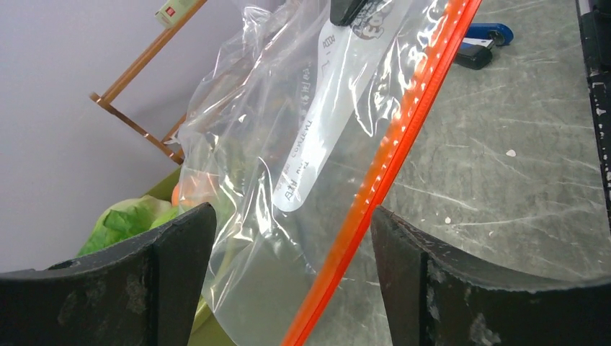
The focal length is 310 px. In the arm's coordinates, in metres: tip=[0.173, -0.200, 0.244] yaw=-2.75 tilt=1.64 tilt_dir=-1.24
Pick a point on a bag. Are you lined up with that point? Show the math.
Bag: pixel (297, 192)
Going straight down, the gripper lands at: (320, 235)
Offset right in the image ≈ -0.006 m
Offset up in the image ≈ 0.022 m
Image right, in the arm's axes = (cos(yaw), sin(yaw)) = (cos(-2.75), sin(-2.75)) = (-0.924, -0.382)
Image up, in the arm's axes = (-sin(yaw), cos(yaw)) = (0.382, -0.924)
Move = offset right × image right + offset up × image up = -0.006 × (-0.924, -0.382) + 0.022 × (0.382, -0.924) = (0.014, -0.018) m
Goal = tip + move = (0.173, -0.200) + (0.014, -0.018) = (0.187, -0.218) m
Distance to move = √(0.014² + (-0.018)²) = 0.023 m
Lined up (within 0.02 m)? 0.023 ≥ 0.02, so no
